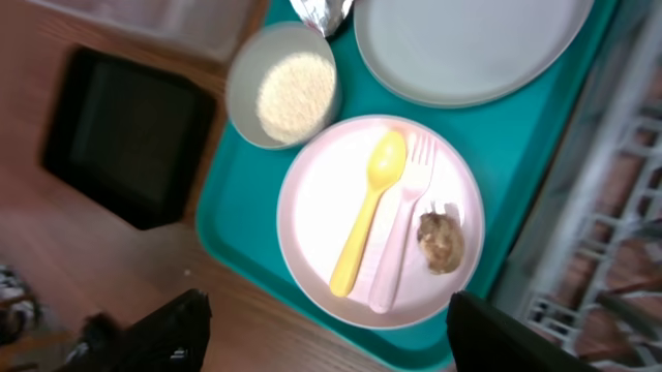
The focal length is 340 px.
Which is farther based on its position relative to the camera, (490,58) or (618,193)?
(490,58)

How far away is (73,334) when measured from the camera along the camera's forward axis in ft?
1.605

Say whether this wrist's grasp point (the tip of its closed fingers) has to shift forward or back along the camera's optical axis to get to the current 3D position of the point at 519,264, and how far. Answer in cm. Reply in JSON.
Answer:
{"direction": "forward", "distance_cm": 12.3}

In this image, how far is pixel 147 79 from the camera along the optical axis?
0.461m

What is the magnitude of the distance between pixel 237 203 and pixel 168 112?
6.61 inches

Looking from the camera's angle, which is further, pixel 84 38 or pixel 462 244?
pixel 84 38

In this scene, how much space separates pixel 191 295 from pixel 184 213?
36.0cm

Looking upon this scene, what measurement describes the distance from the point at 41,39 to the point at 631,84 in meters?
0.802

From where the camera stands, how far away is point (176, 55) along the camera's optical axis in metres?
0.443

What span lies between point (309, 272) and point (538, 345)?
0.918ft

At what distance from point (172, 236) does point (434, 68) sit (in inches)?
14.20

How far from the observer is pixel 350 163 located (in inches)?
12.76

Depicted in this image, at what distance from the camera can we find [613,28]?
0.758 feet

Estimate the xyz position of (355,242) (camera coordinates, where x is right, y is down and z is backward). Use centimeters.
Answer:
(2.5, 5.4, -31.2)

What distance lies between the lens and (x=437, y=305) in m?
0.272

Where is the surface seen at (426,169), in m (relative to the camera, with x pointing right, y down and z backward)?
(0.085, -0.012, -0.291)

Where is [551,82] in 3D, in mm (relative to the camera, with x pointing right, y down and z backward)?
(177, -81, -264)

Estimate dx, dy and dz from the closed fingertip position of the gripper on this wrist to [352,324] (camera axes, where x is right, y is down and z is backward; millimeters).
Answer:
(21, 90, -201)

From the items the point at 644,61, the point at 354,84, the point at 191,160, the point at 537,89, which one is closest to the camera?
the point at 644,61

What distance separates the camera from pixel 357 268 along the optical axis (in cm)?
31.3

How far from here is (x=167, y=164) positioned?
433 mm

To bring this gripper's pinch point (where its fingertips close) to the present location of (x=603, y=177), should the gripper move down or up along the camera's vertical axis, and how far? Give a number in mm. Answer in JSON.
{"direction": "up", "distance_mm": 38}

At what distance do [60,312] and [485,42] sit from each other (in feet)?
2.185

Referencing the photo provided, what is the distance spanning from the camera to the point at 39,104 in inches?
22.52

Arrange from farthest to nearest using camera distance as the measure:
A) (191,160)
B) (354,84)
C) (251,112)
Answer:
1. (191,160)
2. (251,112)
3. (354,84)

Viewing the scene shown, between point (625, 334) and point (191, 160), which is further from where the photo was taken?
point (191, 160)

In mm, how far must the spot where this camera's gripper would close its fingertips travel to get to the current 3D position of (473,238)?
204
